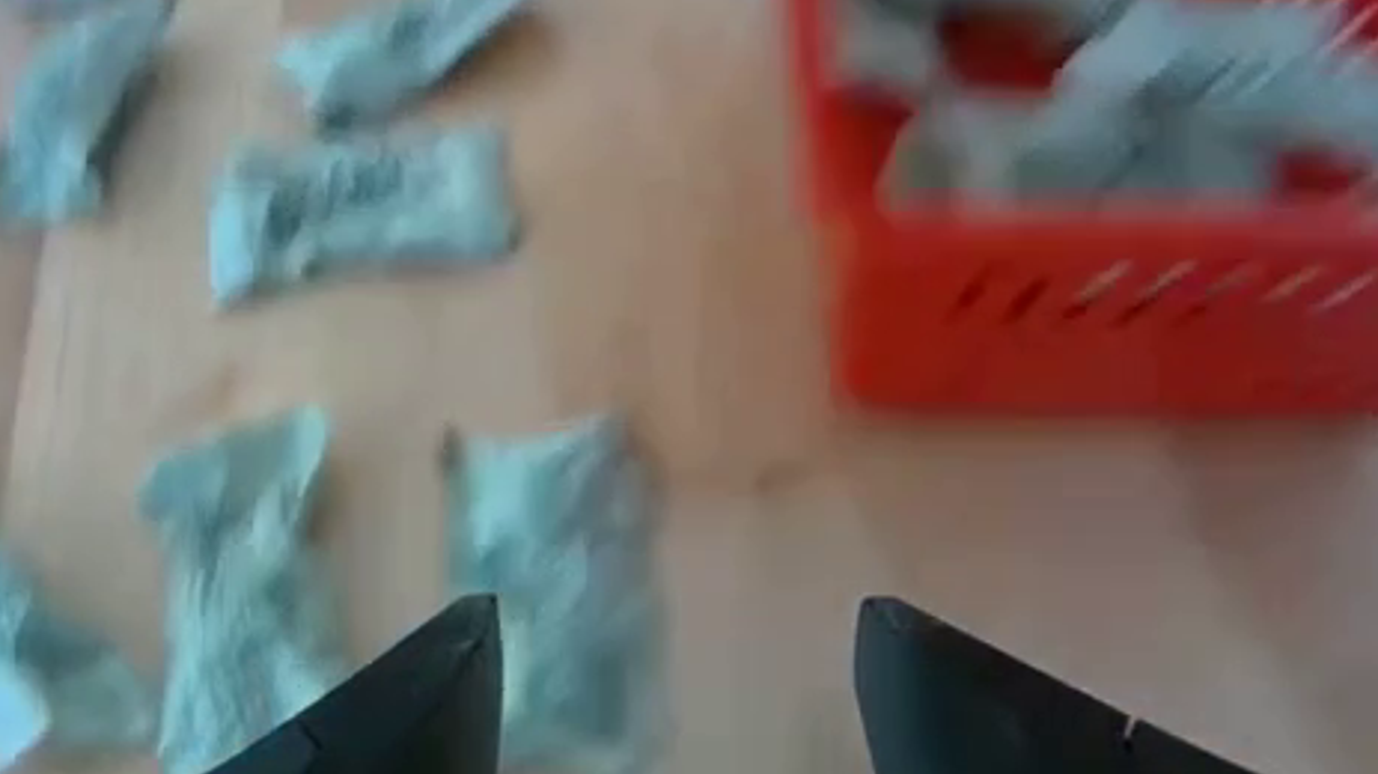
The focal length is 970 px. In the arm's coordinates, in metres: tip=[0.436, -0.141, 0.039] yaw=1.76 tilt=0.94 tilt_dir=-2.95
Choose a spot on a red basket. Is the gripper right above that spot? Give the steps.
Red basket: pixel (1290, 308)
Where the gripper would land: (670, 712)
Error right in the picture ≈ 0.069 m
Error up in the picture ≈ 0.032 m
Picture right, in the arm's axes = (cos(yaw), sin(yaw)) = (cos(1.76), sin(1.76)) = (-0.188, 0.982)
Picture up, in the arm's axes = (-sin(yaw), cos(yaw)) = (-0.982, -0.188)
Move = error right × picture right + error up × picture up = 0.069 × (-0.188, 0.982) + 0.032 × (-0.982, -0.188) = (-0.044, 0.062) m
Target = tip + move = (0.436, -0.141) + (-0.044, 0.062) = (0.392, -0.079) m
Length of the move = √((-0.044)² + 0.062²) = 0.076 m
Lined up (within 0.02 m)? 0.076 ≥ 0.02, so no
